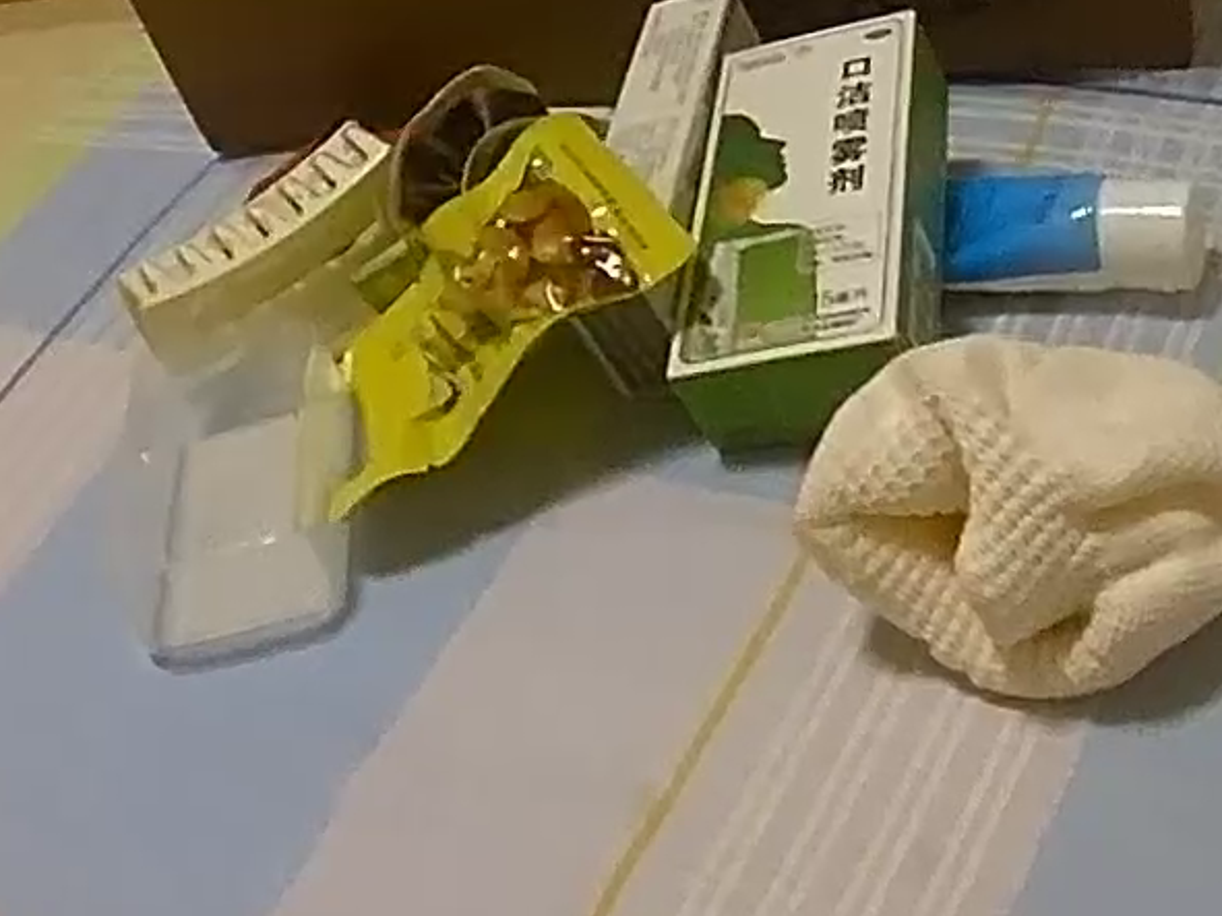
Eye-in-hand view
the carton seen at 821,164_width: 2.3 inches
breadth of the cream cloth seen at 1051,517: 3.1 inches
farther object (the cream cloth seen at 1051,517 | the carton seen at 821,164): The carton
